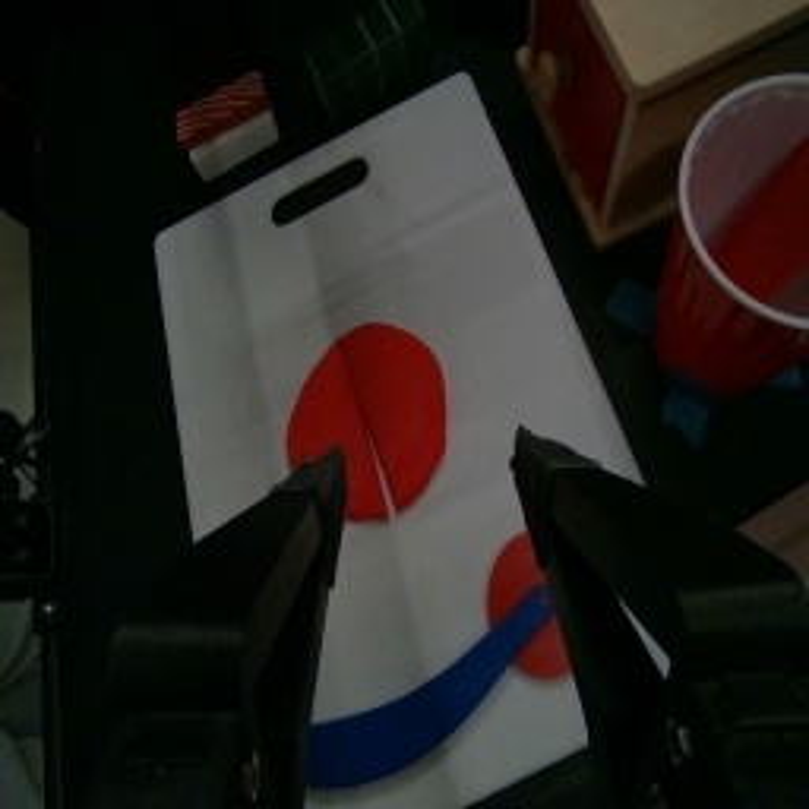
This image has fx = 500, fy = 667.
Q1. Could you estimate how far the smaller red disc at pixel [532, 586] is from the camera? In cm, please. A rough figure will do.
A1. 30 centimeters

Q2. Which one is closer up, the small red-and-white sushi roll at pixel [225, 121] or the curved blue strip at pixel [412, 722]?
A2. The curved blue strip

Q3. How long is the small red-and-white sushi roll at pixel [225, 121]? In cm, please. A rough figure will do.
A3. 8 centimeters

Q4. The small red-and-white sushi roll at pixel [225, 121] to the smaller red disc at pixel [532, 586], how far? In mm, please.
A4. 373 millimeters

